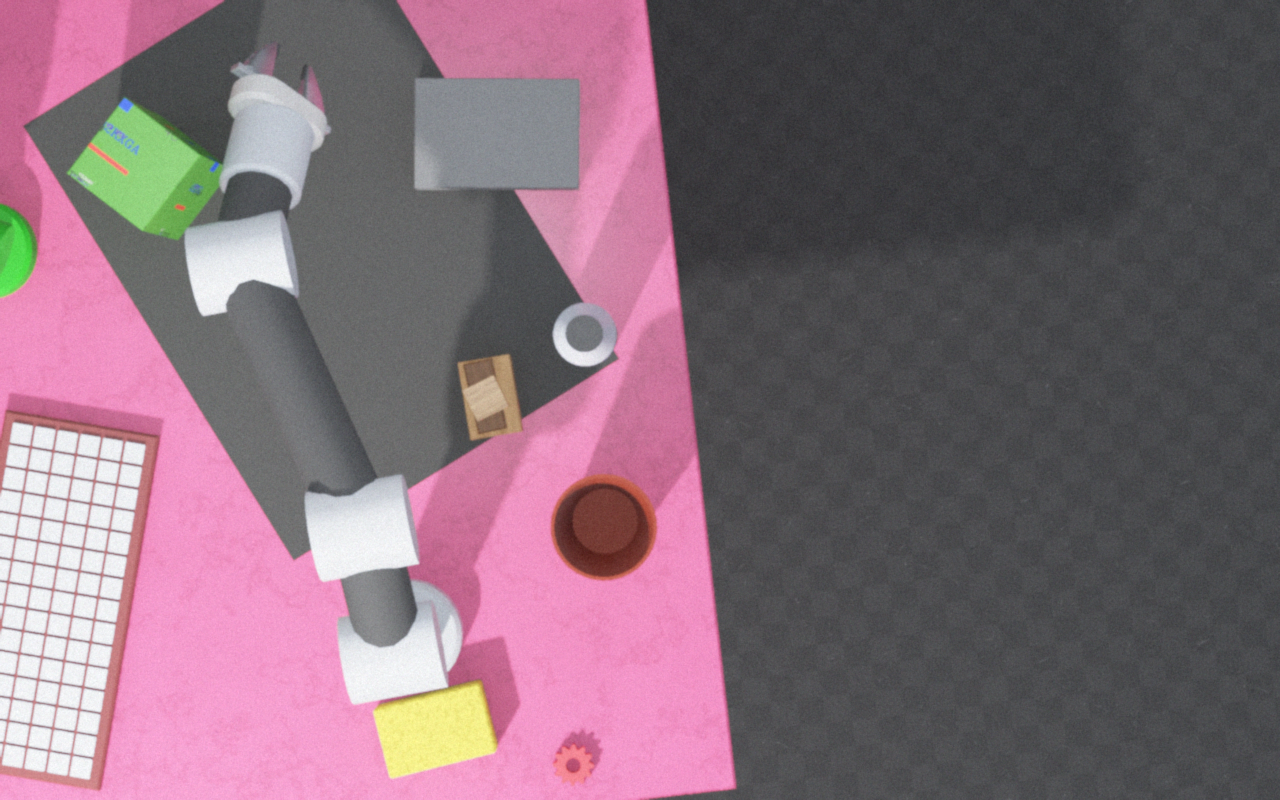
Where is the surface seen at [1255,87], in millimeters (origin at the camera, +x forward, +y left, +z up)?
(3375, -631, 321)

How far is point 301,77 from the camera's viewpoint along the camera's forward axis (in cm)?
267.3

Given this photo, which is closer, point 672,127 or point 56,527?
point 56,527

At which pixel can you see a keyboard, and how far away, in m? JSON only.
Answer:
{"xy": [66, 589], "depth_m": 2.740}

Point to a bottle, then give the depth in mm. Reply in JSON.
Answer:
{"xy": [585, 334], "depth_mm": 2601}

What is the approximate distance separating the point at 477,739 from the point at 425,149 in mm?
489

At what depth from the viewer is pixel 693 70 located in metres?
3.375

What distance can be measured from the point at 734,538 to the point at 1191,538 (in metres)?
0.470

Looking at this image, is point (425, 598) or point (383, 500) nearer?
point (383, 500)

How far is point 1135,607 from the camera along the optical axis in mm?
3381

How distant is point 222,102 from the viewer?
9.030 ft

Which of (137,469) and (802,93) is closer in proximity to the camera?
(137,469)

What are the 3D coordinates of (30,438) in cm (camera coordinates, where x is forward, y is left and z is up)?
(273.9, 50.7, -3.2)

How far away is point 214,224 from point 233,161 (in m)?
0.060

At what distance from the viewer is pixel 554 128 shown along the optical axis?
2.716m

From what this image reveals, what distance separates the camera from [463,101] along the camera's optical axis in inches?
106.90

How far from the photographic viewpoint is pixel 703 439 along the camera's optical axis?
337.9cm

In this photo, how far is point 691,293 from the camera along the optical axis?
3377 millimetres

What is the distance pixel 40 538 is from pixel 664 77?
937 mm
